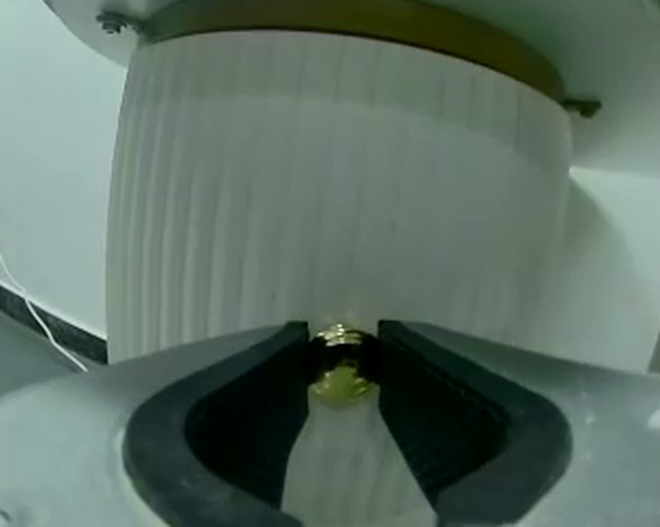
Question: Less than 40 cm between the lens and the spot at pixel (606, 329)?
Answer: no

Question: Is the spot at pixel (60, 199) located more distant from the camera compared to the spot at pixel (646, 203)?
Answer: yes

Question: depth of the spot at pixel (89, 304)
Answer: 87.6 cm

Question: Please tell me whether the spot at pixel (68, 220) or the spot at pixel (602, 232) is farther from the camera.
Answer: the spot at pixel (68, 220)

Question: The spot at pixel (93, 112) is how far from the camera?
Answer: 72.3 cm

